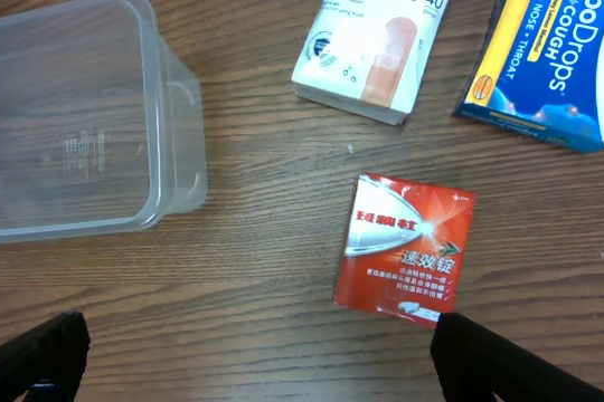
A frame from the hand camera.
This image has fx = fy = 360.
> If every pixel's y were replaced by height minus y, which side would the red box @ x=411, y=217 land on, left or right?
right
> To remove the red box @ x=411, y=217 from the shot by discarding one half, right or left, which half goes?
right
